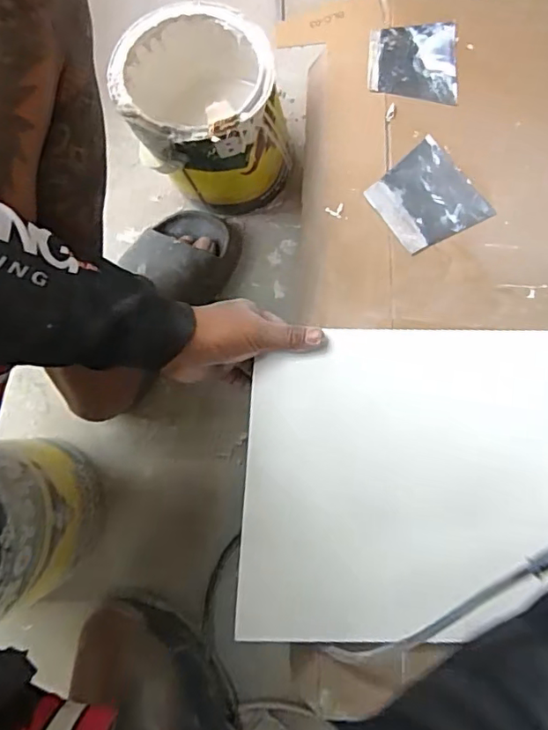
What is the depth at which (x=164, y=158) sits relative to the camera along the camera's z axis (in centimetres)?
54.9

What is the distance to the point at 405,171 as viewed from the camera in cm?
52.1

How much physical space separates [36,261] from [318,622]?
0.34 meters

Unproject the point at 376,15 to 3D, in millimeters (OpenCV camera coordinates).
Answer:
(119, -414, 550)

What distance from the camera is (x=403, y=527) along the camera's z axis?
470 mm

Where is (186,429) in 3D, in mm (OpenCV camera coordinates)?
(-94, 65, 683)

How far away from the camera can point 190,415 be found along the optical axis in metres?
0.68

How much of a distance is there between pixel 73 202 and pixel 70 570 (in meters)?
0.41

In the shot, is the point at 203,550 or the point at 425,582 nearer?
the point at 425,582

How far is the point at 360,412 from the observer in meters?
0.50

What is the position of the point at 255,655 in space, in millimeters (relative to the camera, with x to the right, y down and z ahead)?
(-7, 281, 629)

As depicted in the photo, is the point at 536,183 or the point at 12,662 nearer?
the point at 12,662

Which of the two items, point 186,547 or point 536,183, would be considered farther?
point 186,547

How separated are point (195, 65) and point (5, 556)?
0.55 metres

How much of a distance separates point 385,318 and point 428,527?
0.601ft

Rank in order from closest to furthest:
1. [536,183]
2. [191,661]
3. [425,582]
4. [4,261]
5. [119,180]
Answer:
1. [4,261]
2. [425,582]
3. [536,183]
4. [191,661]
5. [119,180]

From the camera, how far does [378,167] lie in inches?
20.77

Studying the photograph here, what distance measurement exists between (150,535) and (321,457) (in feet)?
0.92

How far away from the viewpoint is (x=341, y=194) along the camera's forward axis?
0.54 m

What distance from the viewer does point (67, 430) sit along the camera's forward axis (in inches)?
27.68

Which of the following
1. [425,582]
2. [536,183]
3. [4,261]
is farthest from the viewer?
[536,183]

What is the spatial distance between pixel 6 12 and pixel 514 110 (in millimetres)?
481

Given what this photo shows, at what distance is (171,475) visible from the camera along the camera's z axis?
2.268 feet
